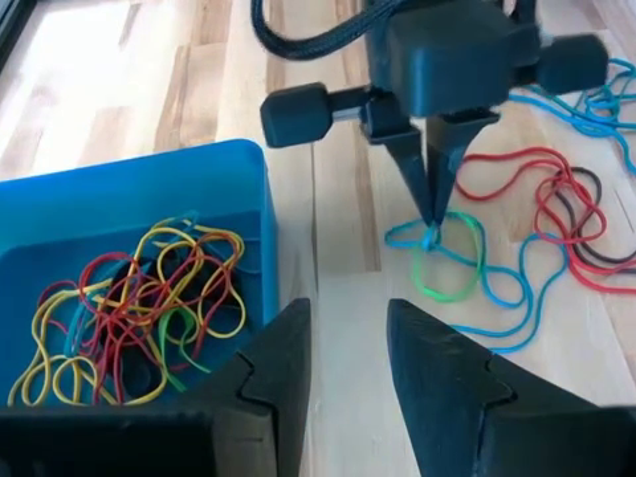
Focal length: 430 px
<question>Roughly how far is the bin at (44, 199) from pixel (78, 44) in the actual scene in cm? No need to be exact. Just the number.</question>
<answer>28</answer>
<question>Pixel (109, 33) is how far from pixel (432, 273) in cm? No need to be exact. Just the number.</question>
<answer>46</answer>
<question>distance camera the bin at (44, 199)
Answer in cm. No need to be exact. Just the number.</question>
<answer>31</answer>
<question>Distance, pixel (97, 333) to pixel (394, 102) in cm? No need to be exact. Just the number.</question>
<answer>23</answer>
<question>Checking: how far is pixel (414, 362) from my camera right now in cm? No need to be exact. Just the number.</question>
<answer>8</answer>
